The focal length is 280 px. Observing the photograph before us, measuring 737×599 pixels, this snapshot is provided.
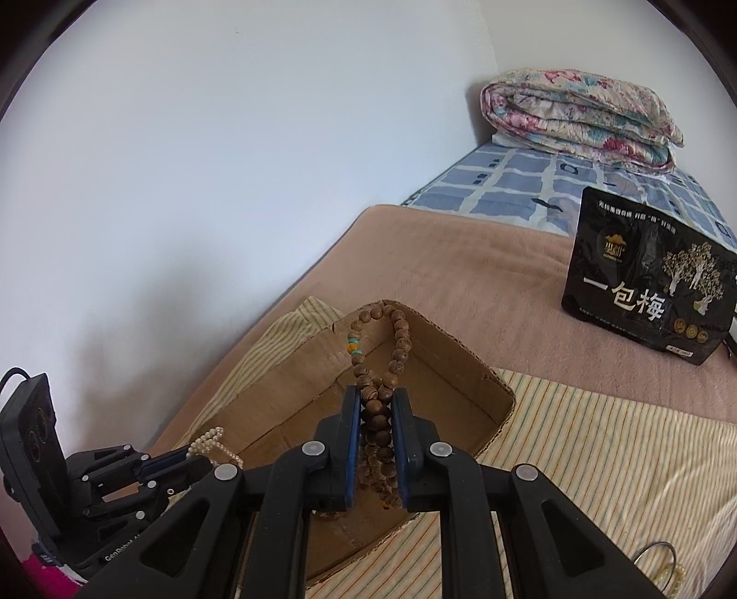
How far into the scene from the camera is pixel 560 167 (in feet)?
1.94

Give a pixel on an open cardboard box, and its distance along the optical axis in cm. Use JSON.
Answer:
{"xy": [465, 363], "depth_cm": 21.9}

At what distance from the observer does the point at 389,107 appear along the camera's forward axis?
1.604ft

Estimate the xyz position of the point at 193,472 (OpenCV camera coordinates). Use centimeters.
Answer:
(-12.0, 10.4, 14.5)

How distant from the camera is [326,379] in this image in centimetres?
28.9

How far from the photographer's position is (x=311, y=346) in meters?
0.27

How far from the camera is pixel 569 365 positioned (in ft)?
0.78

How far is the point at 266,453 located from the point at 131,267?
0.907 ft

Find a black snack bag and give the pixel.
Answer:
(645,286)

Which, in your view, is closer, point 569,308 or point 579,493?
point 579,493

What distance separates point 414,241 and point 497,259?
140 millimetres

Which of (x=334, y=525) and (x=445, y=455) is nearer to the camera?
(x=445, y=455)

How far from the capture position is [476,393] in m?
0.23

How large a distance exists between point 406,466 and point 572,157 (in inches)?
40.73

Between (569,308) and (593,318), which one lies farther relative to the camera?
(569,308)

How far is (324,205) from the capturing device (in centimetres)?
46.5

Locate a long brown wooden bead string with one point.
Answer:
(379, 414)

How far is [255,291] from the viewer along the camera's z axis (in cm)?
41.8

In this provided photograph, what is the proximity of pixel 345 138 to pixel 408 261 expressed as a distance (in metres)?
0.27

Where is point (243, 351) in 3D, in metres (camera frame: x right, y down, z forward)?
(-0.181, 0.045, 0.375)
